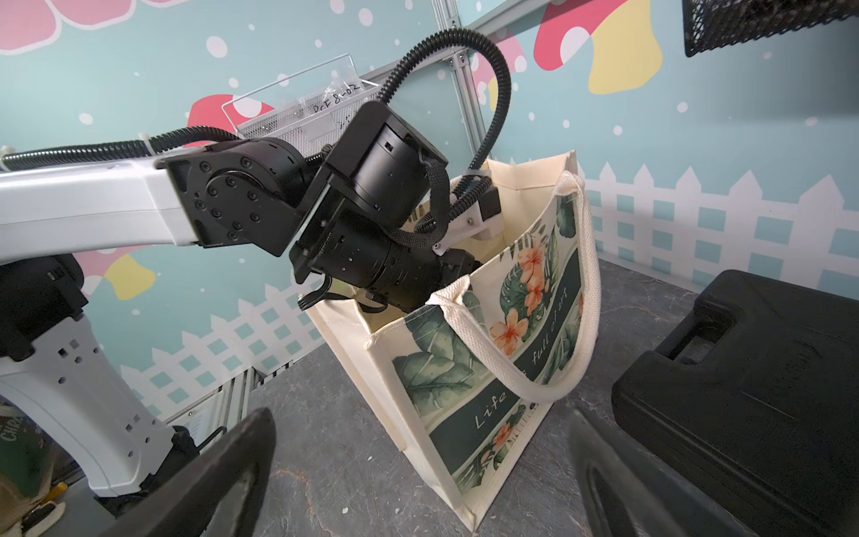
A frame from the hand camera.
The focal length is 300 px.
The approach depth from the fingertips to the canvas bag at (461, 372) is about 12.3 cm.
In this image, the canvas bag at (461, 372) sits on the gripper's right.
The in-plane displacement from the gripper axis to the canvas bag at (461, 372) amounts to 3.1 cm to the right and 10.2 cm down.
